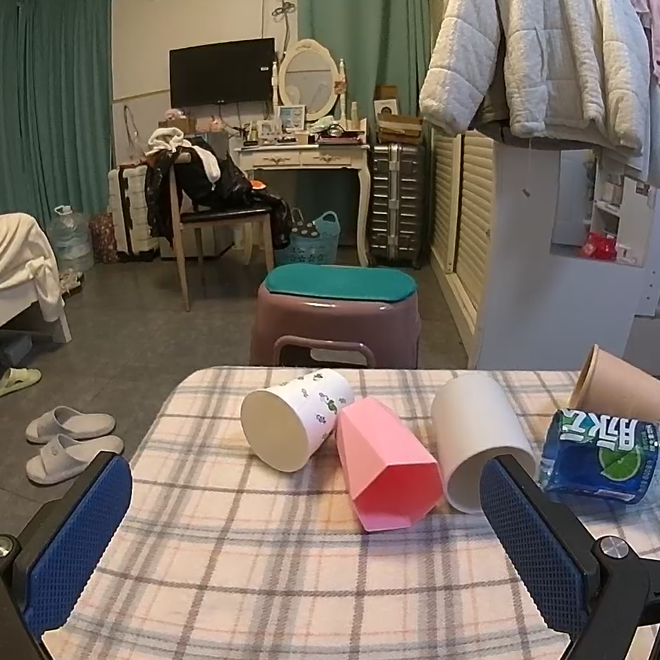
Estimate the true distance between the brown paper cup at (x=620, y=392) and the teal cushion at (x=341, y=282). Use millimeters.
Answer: ~624 mm
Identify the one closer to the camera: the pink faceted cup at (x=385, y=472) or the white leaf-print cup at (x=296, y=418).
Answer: the pink faceted cup
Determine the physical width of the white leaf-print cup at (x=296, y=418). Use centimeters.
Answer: ~6.2 cm
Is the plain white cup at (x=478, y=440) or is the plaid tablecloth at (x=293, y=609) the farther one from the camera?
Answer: the plain white cup
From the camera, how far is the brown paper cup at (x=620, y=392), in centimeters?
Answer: ~29.6 cm
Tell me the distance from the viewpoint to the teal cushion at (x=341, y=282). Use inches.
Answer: ~34.0 in
